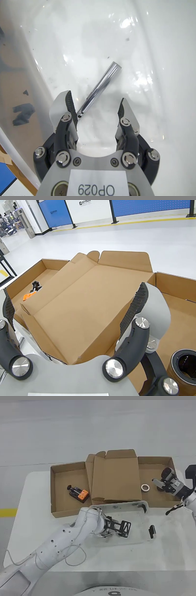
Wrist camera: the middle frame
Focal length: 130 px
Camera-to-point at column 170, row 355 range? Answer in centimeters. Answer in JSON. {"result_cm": 28.7}
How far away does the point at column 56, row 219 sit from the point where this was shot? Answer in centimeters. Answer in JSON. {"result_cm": 359.1}
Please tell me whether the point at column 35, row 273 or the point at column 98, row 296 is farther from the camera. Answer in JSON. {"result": "point at column 35, row 273"}
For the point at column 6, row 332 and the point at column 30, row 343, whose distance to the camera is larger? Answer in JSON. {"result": "point at column 30, row 343"}
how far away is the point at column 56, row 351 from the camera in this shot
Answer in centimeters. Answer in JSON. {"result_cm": 26.1}
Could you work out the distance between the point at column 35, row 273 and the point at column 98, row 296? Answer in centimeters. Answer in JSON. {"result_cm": 43.4}
